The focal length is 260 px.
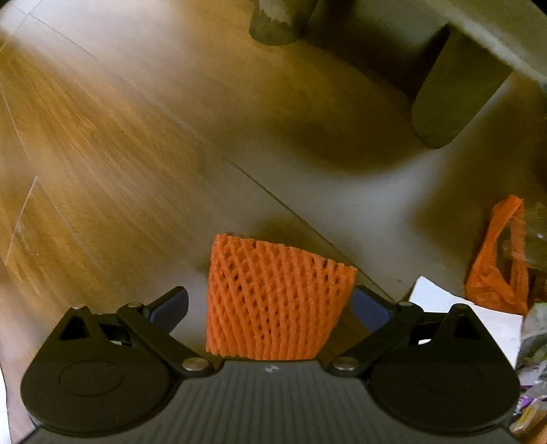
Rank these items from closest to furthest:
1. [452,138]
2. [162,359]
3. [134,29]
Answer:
[162,359]
[452,138]
[134,29]

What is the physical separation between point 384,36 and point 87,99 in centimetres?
30.7

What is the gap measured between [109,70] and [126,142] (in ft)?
0.33

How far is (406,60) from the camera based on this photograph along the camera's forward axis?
7.10 inches

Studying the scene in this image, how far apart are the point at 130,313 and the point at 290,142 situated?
0.16 meters

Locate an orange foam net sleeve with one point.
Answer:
(274,301)

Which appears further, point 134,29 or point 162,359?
point 134,29

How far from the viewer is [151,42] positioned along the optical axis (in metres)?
0.19

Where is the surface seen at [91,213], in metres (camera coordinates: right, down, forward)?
(-0.166, -0.015, 0.192)

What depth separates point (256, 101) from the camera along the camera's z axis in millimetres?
185

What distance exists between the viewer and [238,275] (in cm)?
15.6

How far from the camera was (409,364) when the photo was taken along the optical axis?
0.06 meters

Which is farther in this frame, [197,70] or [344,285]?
[197,70]

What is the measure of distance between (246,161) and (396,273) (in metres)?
0.14

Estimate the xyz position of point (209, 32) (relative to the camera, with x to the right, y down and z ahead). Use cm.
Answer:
(-5.9, -18.6, 18.5)

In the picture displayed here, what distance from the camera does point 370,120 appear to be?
183mm

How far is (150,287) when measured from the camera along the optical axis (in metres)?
0.19

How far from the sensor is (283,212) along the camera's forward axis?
0.611ft
